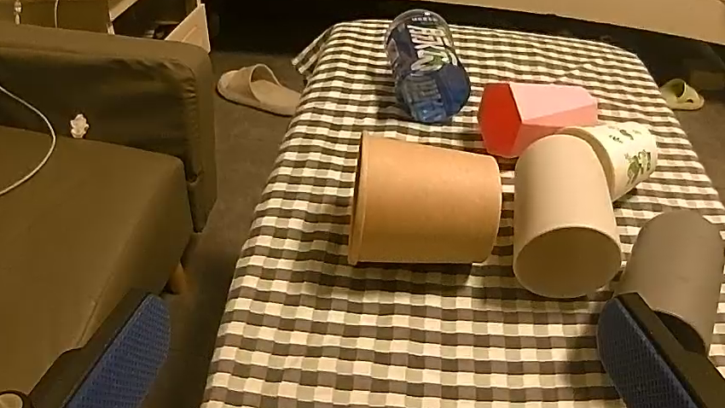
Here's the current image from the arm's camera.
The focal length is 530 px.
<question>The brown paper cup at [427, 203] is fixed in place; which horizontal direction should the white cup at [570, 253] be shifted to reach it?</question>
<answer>left</answer>
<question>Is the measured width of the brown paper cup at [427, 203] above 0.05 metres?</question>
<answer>yes</answer>
